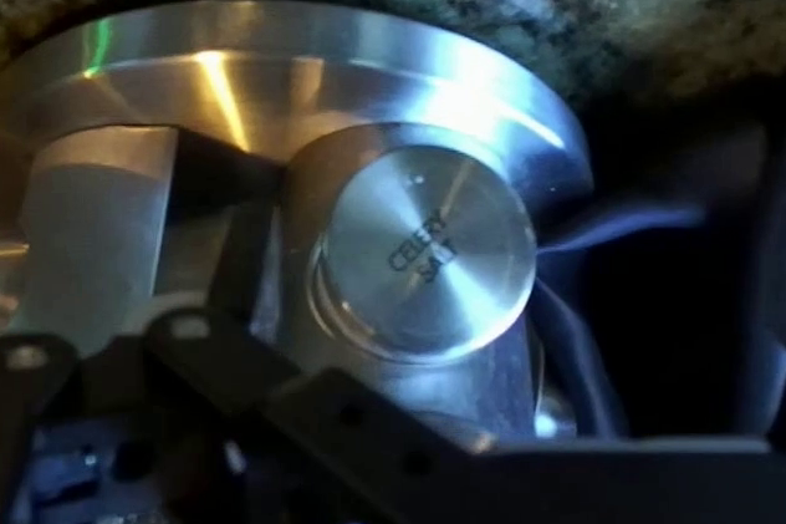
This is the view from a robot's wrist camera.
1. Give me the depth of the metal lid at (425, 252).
approximately 19.0 centimetres
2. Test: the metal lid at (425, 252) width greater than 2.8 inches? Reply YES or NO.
NO
